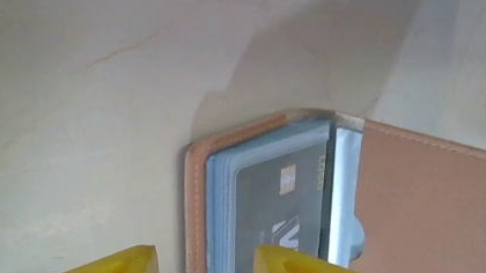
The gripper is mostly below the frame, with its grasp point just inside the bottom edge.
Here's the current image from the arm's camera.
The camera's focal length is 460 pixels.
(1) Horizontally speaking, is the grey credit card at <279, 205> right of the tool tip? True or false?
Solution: True
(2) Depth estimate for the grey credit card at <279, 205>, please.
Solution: Estimated at 182 mm.
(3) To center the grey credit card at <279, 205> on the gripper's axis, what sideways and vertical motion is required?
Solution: Move 30 mm to the right and 45 mm down.
